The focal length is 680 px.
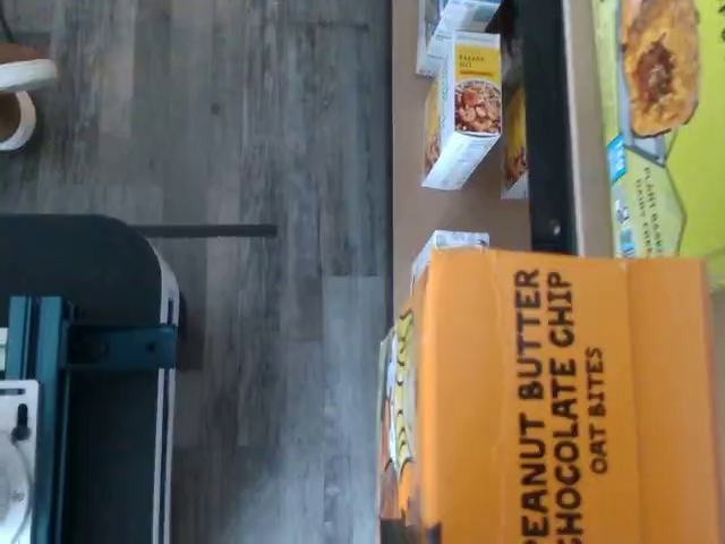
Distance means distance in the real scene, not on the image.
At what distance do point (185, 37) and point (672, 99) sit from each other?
38.92 inches

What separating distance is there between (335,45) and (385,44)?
8.3cm

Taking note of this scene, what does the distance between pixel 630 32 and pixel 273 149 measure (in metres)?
0.83

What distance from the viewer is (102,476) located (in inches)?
25.60

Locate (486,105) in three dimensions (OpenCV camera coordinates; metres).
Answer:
(0.138, -0.214, 0.823)

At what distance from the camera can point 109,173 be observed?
1.04 m

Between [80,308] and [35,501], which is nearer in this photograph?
[35,501]

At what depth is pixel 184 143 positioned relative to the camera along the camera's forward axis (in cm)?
106.4

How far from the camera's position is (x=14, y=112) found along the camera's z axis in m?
1.01

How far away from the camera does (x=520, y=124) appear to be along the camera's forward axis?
0.94 meters

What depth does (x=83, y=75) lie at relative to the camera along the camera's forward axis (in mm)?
1075

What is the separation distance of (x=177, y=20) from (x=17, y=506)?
819 mm

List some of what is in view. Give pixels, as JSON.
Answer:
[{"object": "orange box", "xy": [555, 397]}]

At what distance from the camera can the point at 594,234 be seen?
0.32 metres

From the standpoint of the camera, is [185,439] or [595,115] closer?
[595,115]

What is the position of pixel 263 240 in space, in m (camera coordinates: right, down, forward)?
(-0.167, -0.067, 1.044)

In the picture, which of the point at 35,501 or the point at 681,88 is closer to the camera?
the point at 681,88

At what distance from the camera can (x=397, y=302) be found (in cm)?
96.9
